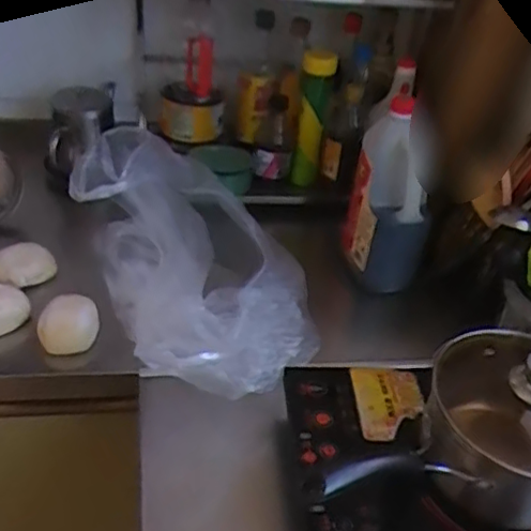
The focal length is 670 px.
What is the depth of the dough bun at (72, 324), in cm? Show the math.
Opposite edges: (37, 324), (100, 324)
True size ≈ 8.0 cm
Size in the image = 100 − 37 = 63 px
Depth = focal length × true size ÷ size in the image = 670 × 8.0 ÷ 63 = 85.1 cm
